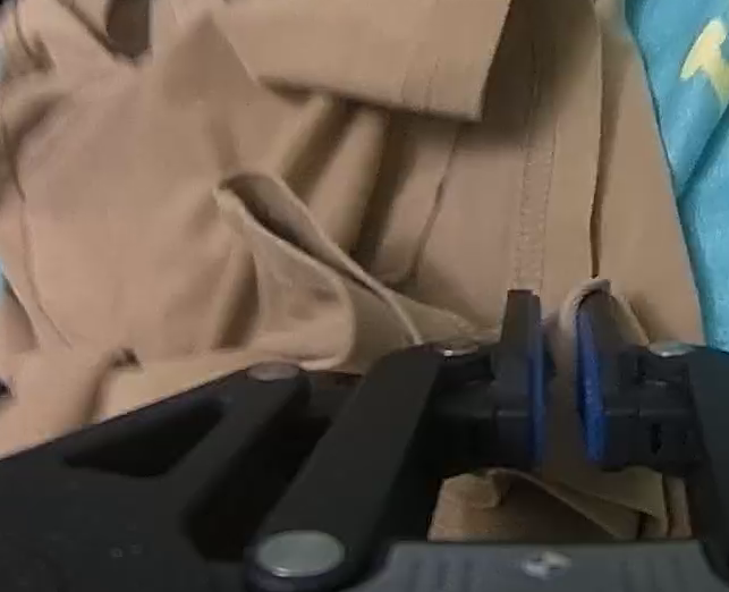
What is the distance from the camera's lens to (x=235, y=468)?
8.0 cm

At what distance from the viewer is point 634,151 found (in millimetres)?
178

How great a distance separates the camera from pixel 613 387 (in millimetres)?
100

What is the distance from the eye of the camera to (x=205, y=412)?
0.09m

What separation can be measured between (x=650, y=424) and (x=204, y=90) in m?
0.15

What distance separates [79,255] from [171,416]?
0.16m

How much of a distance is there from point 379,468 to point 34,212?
213mm

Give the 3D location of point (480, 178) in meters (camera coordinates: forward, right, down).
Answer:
(0.182, 0.025, -0.026)

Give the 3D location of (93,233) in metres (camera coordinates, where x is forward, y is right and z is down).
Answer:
(0.238, -0.079, -0.015)

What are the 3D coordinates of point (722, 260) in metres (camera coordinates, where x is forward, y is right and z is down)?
(0.170, 0.076, -0.006)

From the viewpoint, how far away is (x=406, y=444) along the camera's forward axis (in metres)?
0.08

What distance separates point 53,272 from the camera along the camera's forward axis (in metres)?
0.24

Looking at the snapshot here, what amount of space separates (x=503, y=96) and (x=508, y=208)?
0.03 m

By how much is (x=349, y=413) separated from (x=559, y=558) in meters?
0.03

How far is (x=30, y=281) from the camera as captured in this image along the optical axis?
0.25 metres

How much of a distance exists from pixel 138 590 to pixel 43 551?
0.01 metres

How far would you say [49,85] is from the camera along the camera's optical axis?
0.26 m

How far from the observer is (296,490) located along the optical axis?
7.4cm
